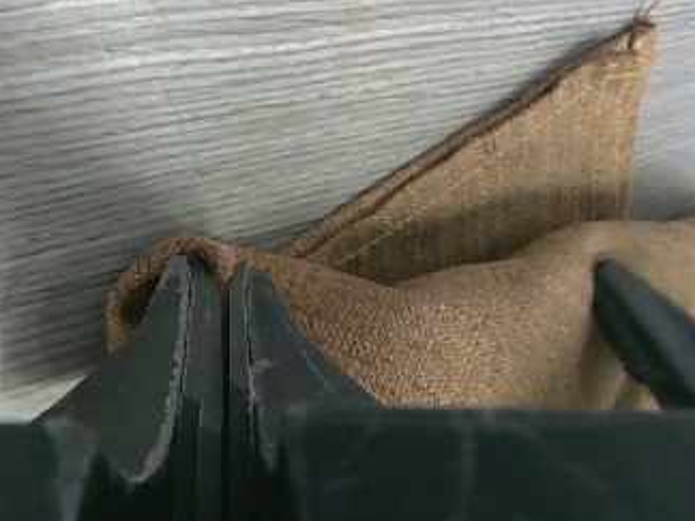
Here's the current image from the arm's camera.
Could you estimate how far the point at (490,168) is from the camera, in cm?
20.5 cm
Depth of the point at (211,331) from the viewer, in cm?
10.6 cm
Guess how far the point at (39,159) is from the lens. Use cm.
12.7 cm
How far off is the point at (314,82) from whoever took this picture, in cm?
15.6 cm
